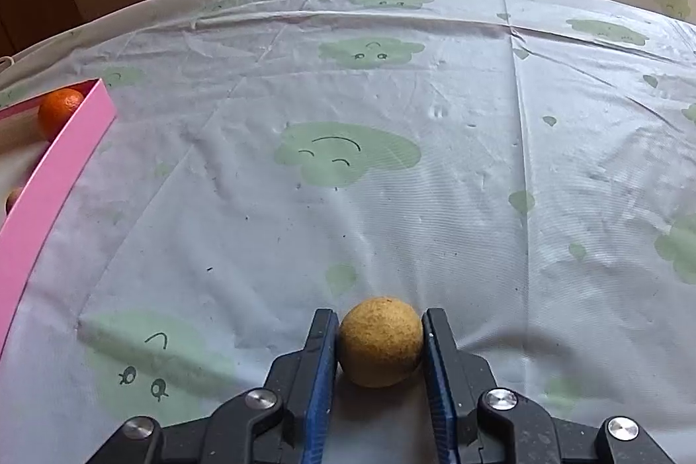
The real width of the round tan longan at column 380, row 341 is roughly 2 centimetres.
